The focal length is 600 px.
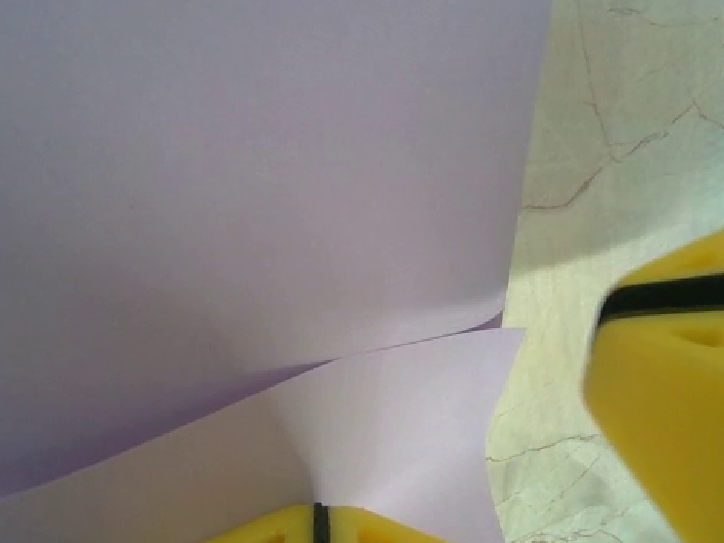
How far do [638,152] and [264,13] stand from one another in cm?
9.6

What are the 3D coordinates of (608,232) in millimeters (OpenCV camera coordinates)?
(52, -8, 133)

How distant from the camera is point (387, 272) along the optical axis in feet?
0.291

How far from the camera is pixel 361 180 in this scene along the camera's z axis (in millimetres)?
81

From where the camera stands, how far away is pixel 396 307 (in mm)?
92

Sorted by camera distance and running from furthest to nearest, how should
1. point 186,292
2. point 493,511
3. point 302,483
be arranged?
point 493,511, point 302,483, point 186,292

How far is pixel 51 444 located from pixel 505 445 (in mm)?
95

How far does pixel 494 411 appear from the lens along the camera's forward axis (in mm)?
121

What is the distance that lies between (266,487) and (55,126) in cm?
5.5

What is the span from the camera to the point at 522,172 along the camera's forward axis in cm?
10.6

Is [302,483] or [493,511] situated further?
[493,511]

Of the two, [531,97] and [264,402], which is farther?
[531,97]

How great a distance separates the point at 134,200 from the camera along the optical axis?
2.37 inches

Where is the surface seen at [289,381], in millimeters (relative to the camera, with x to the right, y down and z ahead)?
(-10, 15, 81)

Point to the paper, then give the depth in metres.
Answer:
(218,171), 0.066 metres

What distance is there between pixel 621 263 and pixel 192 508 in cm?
11.0

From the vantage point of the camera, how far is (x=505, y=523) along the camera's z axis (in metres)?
0.139

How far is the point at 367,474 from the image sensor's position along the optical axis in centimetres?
9.8
